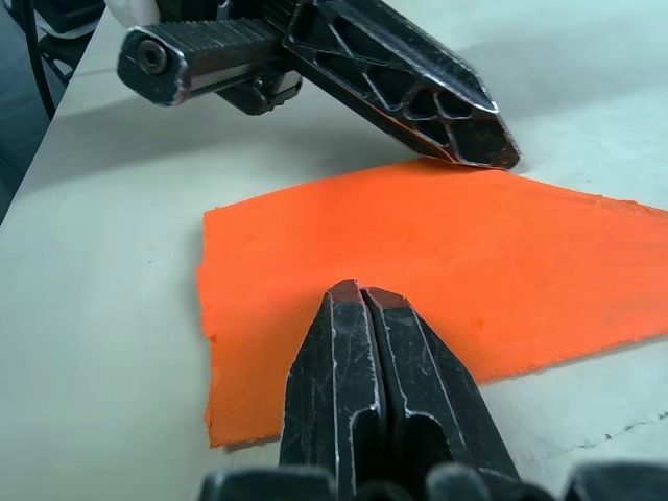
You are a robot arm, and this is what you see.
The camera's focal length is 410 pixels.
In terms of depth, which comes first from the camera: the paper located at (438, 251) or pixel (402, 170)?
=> The paper located at (438, 251).
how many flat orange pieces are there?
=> just one
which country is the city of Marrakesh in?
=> Morocco
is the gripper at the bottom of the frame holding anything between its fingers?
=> no, fingers are closed and empty
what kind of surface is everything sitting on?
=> a pale, worn tabletop
